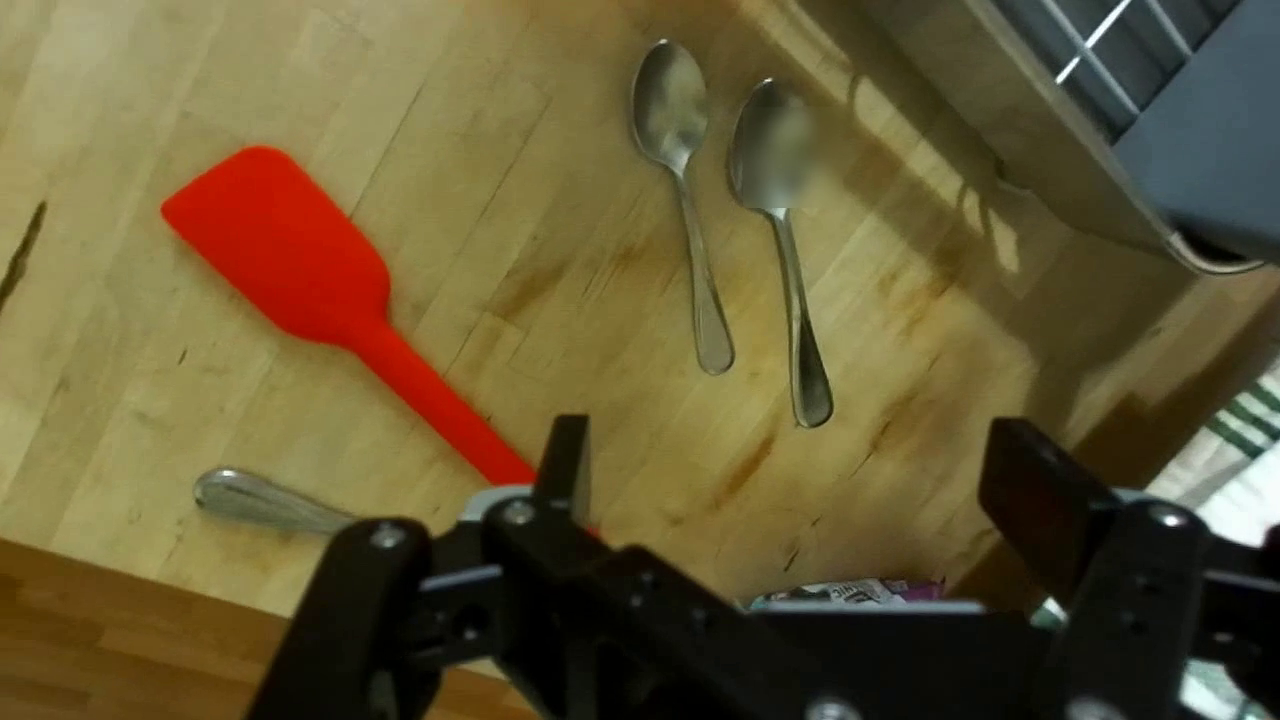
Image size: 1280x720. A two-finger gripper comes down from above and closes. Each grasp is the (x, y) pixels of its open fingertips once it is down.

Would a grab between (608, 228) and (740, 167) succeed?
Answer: No

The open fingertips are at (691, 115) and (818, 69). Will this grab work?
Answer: Yes

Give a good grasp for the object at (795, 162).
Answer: [[679, 179], [847, 162]]

